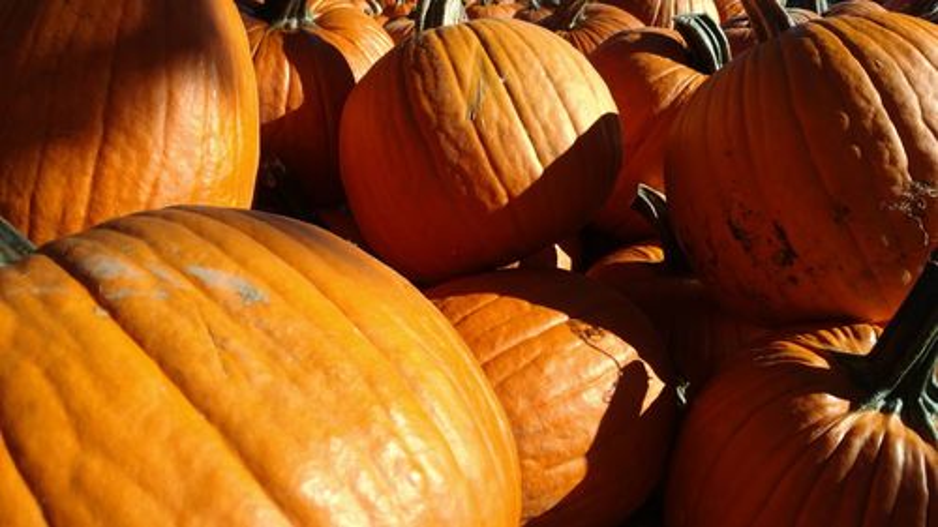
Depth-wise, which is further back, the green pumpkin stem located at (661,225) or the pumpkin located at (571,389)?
green pumpkin stem
